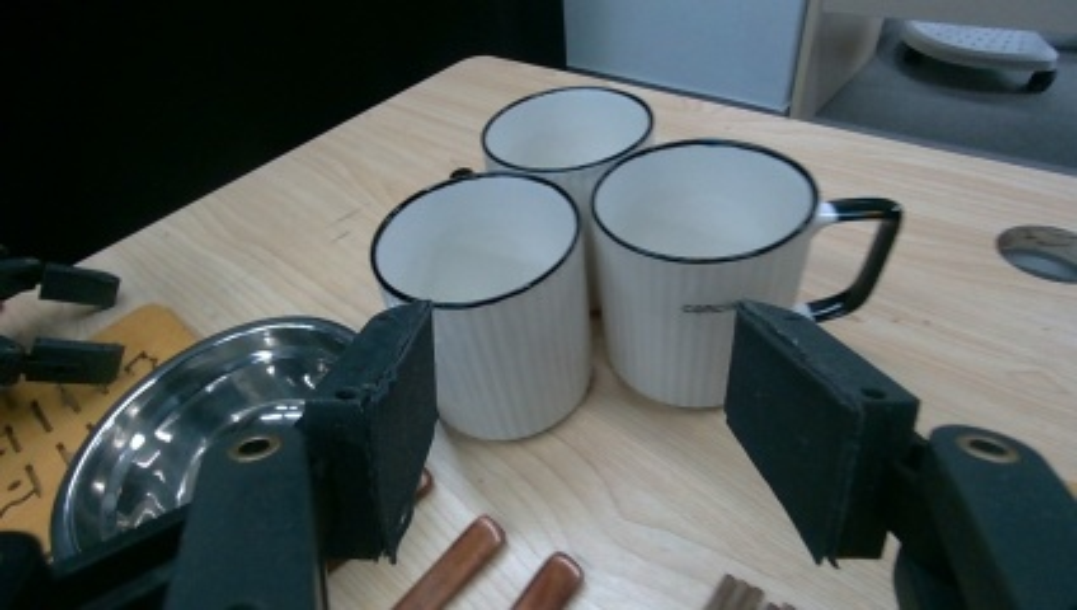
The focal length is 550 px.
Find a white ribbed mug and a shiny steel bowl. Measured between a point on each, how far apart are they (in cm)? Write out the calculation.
White ribbed mug: pixel (476, 250), depth ≈ 27.0 cm
Shiny steel bowl: pixel (237, 382), depth ≈ 27.7 cm
Gap in the image plane ≈ 13.8 cm
Depth gap = 27.7 - 27.0 = 0.7 cm
Total distance = sqrt(gap in the image plane^2 + depth gap^2) = sqrt(13.8^2 + 0.7^2) = 13.8 cm
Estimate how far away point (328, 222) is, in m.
0.42
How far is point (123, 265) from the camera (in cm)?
42.0
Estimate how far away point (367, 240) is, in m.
0.40
